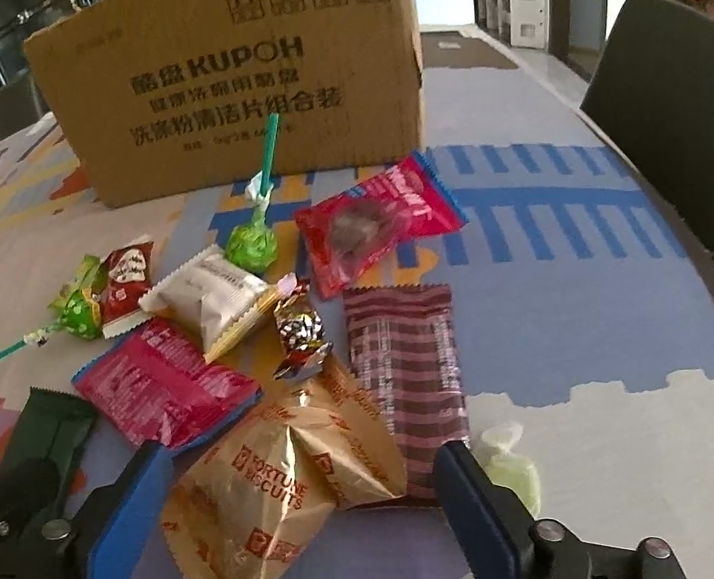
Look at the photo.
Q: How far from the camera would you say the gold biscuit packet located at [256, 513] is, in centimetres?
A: The camera is 9.1 centimetres from the gold biscuit packet located at [256, 513].
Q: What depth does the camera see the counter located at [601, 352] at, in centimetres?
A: Maybe 15.4 centimetres.
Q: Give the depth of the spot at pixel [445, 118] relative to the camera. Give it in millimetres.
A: Estimated at 305 millimetres.
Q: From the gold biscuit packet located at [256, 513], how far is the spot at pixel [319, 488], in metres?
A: Roughly 0.018 metres.
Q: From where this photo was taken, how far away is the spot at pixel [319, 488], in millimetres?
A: 99 millimetres, roughly.
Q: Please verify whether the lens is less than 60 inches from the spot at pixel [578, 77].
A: no
